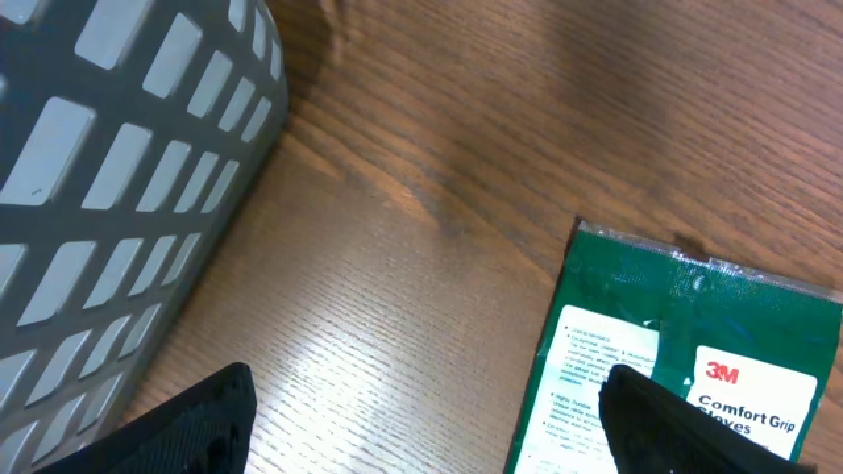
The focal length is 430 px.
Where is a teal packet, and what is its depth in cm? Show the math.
Position in the image: (721, 328)
Edge pixels: (539, 344), (810, 421)
Size in the image = √((810 - 539)² + (421 - 344)²) = 282 px
Real size ≈ 13.6 cm
Depth = focal length · real size / size in the image = 430 · 13.6 / 282 = 20.7 cm
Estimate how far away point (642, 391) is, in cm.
8.0
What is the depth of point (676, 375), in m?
0.213
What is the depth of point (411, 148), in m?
0.237
